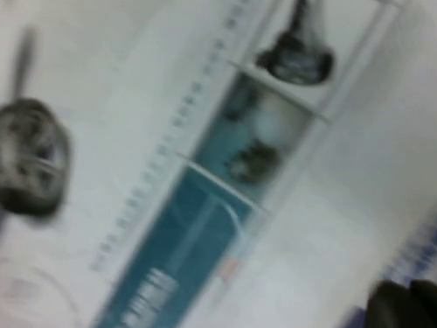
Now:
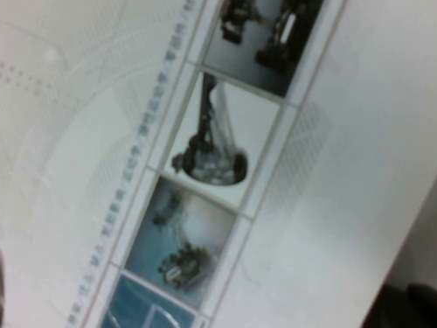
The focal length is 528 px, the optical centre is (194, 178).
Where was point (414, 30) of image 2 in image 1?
out of view
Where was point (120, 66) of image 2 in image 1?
out of view
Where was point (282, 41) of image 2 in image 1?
out of view
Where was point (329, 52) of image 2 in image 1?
out of view
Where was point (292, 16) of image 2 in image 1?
out of view
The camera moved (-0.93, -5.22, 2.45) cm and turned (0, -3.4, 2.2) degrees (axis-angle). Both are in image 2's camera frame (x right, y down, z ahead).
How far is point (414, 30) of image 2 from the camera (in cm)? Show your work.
Same point in image 1: out of view, so can't triangulate
Depth by eye: about 14.7 cm
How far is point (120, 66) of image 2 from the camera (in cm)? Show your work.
Same point in image 1: out of view, so can't triangulate
Depth by eye: about 18.3 cm
